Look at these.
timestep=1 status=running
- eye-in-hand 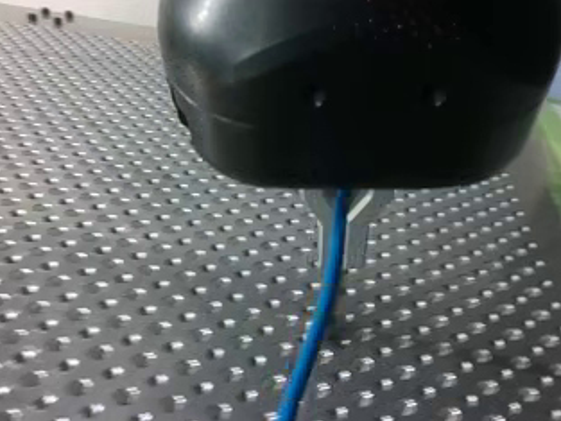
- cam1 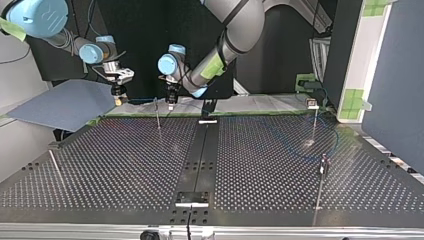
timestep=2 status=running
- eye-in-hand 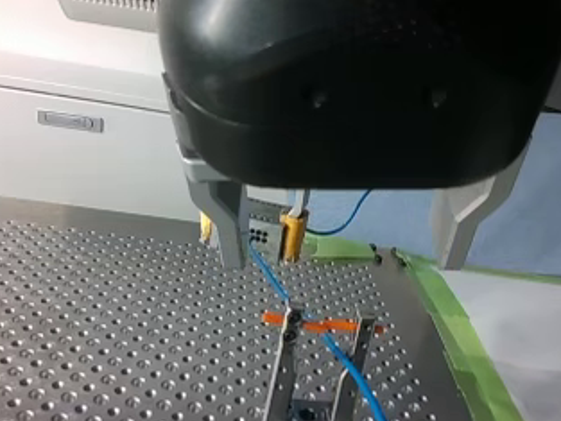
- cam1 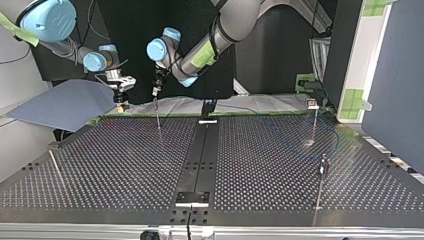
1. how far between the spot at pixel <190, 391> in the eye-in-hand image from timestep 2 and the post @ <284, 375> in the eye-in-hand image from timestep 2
8.5 in
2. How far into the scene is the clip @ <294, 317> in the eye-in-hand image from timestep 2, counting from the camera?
6.9 in
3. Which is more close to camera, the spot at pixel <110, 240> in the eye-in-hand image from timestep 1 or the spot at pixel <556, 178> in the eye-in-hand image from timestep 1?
the spot at pixel <110, 240> in the eye-in-hand image from timestep 1
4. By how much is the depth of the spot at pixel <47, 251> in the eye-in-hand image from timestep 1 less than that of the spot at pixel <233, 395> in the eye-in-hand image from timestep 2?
2.9 in
